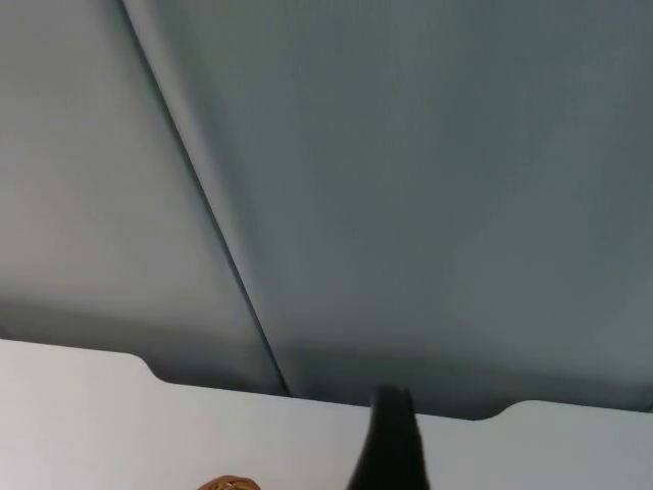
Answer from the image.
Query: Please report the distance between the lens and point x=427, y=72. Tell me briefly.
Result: Looking through the camera, point x=427, y=72 is about 36.3 cm away.
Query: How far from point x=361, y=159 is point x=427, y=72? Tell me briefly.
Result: The 3D distance between point x=427, y=72 and point x=361, y=159 comes to 8.5 cm.
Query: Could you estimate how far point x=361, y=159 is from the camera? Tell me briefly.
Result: Point x=361, y=159 sits 43.1 cm from the camera.
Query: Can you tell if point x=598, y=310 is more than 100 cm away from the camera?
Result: nope
